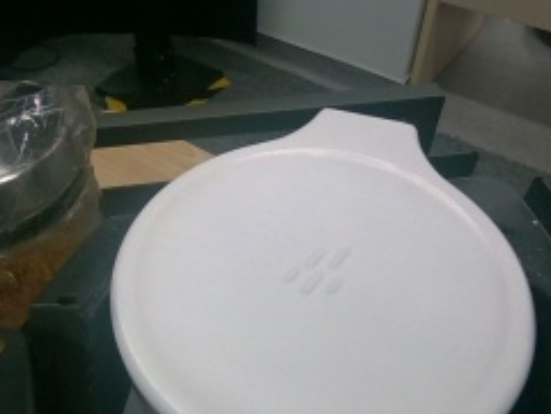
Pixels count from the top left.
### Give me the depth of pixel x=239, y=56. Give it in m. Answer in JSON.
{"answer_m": 1.85}

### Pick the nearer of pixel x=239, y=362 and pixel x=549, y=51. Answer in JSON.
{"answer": "pixel x=239, y=362"}

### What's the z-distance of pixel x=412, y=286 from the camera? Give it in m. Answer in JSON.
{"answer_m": 0.07}

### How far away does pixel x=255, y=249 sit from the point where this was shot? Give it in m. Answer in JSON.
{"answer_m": 0.08}

